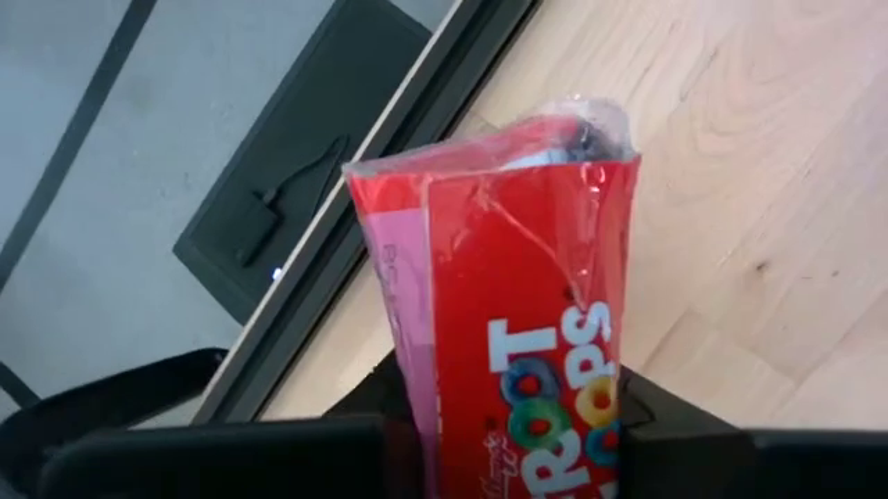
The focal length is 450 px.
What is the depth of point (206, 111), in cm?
112.8
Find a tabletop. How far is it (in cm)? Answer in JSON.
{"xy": [749, 208], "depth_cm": 15.9}
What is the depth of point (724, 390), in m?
0.164
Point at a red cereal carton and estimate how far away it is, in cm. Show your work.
Location: (521, 319)
Edges: (397, 350), (625, 289)
Apparent size = sqrt((625 - 397)^2 + (350 - 289)^2) = 236 px
True size: about 3.0 cm
Depth = focal length * true size / apparent size = 450 * 3.0 / 236 = 5.7 cm
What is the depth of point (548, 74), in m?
0.171
